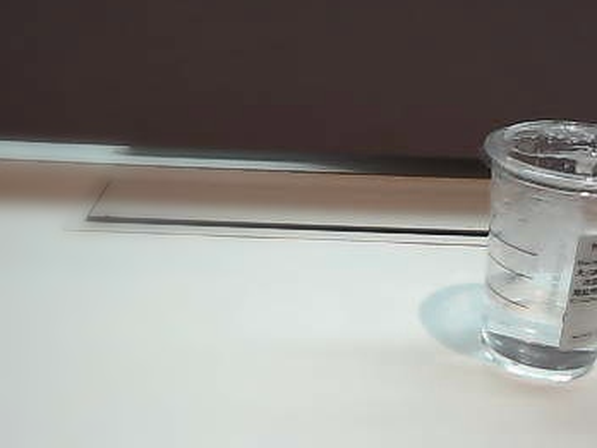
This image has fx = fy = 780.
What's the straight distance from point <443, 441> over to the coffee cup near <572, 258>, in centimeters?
About 11.2 centimetres
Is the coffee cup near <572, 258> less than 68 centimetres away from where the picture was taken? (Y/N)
Y
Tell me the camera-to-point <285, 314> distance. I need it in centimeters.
About 49.2 centimetres
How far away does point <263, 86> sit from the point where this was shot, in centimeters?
About 70.0 centimetres
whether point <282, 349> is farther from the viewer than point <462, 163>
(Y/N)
N
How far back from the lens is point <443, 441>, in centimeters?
About 37.9 centimetres
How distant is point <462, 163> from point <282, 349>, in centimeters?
About 36.0 centimetres
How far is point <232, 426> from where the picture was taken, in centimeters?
About 38.5 centimetres
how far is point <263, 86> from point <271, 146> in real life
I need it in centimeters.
About 5.7 centimetres
